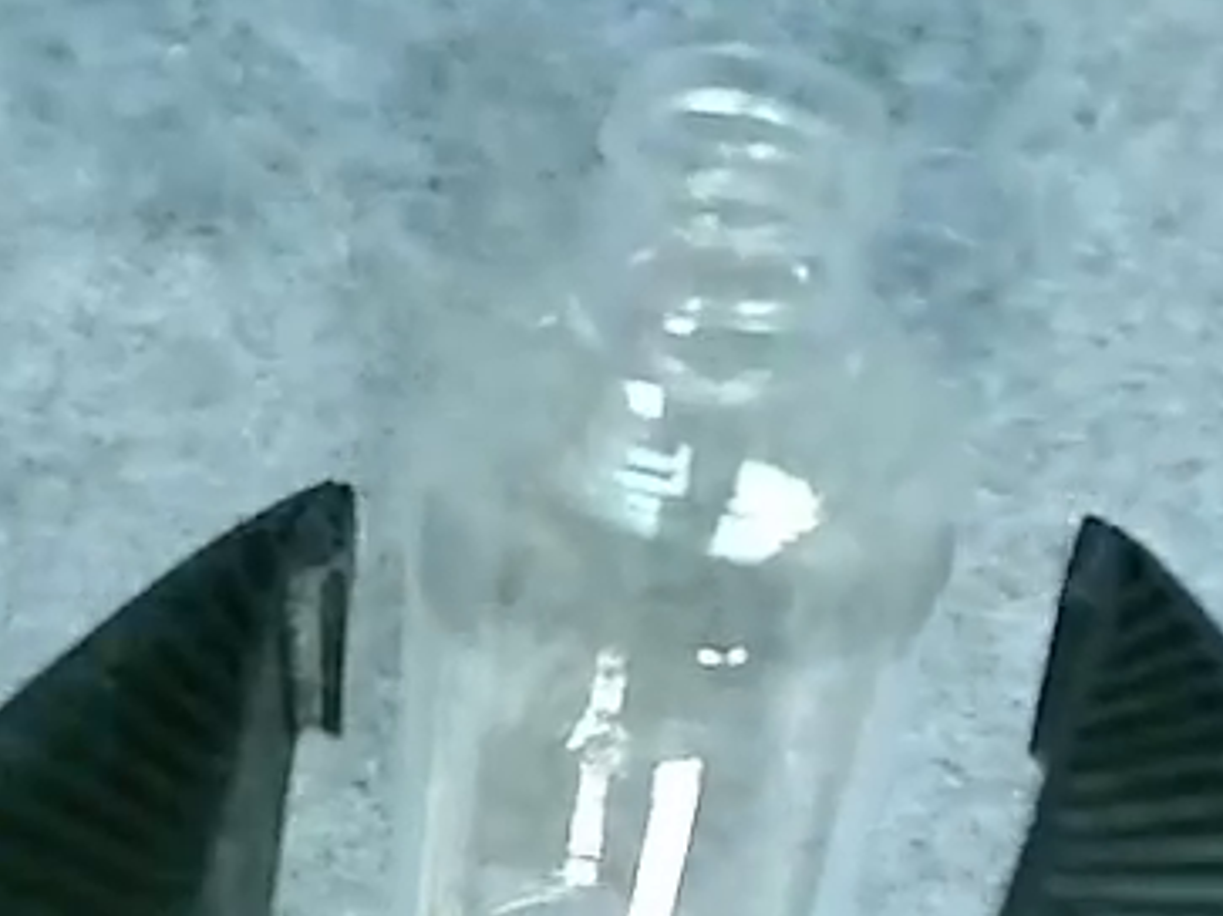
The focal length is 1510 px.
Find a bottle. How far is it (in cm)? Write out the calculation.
Location: (678, 557)
Opposite edges: (405, 554), (947, 558)
Apparent span = √((947 − 405)² + (558 − 554)²) = 542 px
True span ≈ 5.0 cm
Depth = focal length × true span / apparent span = 1510 × 5.0 / 542 = 13.9 cm
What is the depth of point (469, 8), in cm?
12.1
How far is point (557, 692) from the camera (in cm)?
14.1
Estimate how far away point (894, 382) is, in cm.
13.1
